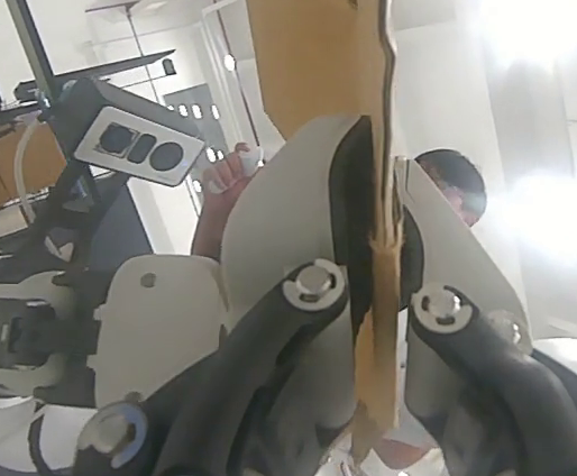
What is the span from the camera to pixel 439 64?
233.56 inches

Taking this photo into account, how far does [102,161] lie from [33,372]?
0.335 feet

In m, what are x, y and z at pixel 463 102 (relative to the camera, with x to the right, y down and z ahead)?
(1.977, -1.534, 5.837)

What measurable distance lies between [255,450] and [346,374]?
2.2 centimetres

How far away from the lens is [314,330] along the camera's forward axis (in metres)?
0.084

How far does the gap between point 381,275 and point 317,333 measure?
0.025 metres

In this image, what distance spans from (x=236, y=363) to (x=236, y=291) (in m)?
0.027

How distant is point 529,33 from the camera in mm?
5058

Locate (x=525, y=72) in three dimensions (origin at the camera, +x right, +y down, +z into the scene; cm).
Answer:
(245.0, -170.7, 514.9)

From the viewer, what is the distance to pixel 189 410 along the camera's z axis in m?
0.079

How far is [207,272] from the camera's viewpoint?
206 mm

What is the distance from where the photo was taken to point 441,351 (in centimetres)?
8.4

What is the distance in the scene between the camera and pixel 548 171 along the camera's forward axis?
5.406 m

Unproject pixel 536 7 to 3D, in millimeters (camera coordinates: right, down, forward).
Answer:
(2499, -2343, 4936)

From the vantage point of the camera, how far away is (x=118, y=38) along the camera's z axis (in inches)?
303.61

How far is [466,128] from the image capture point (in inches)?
232.36
